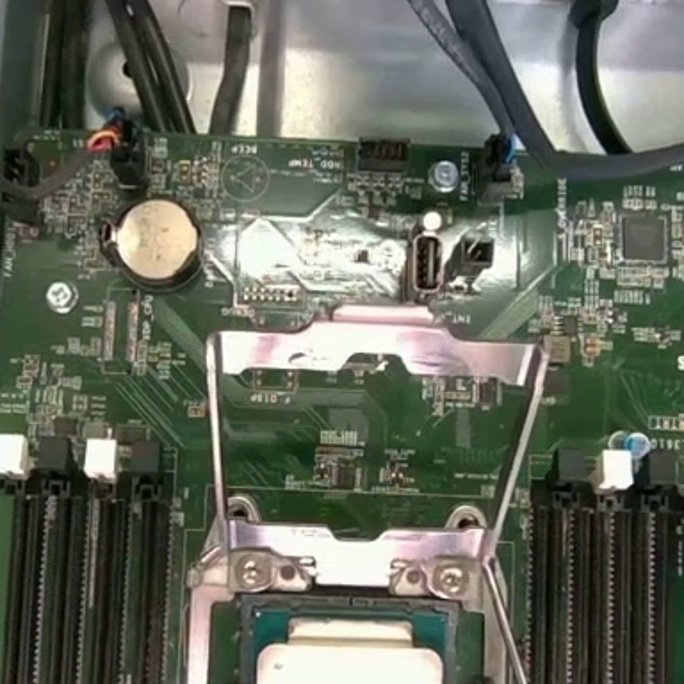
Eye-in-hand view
Does the chip @ (643, 230) come after or before the image centre in a left-to-right scan?
[A] after
[B] before
[A]
Scanning sideways across the image, starting from which edge, right or left, would the chip @ (643, 230) turn up sooner?
[A] right
[B] left
[A]
